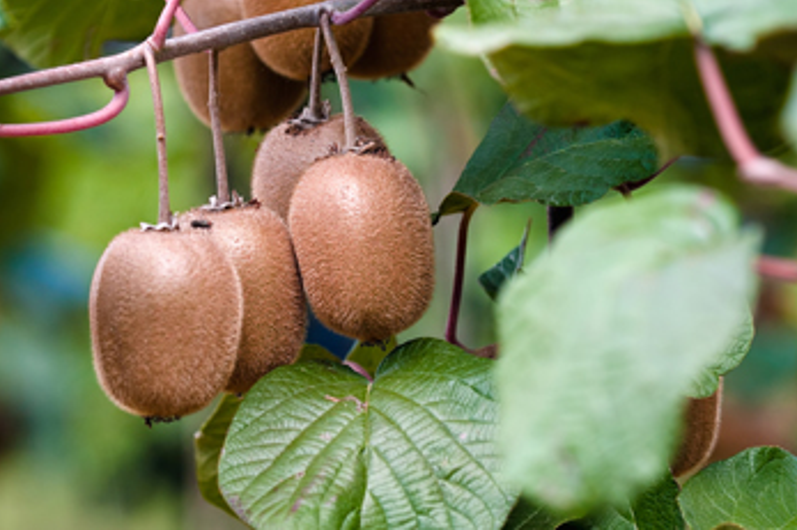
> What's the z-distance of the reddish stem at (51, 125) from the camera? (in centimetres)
50.2 centimetres
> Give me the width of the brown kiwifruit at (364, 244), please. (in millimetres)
46 millimetres
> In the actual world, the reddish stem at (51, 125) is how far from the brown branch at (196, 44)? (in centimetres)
6.5 centimetres
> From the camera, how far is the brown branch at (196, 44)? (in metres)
0.542 metres
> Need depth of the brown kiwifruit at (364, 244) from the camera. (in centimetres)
52.6 centimetres
